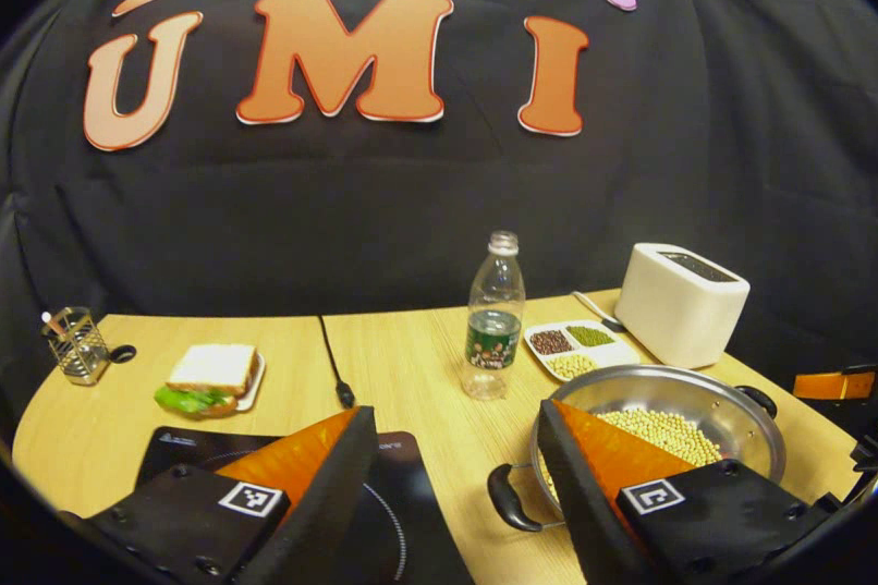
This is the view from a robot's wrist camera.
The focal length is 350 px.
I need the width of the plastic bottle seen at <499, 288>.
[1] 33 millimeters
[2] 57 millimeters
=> [2] 57 millimeters
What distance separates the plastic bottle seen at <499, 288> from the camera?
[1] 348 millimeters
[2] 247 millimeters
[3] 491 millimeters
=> [1] 348 millimeters
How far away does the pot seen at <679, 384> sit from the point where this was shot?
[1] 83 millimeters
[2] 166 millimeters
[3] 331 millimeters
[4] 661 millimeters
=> [3] 331 millimeters
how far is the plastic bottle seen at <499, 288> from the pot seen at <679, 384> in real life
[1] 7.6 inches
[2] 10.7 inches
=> [2] 10.7 inches
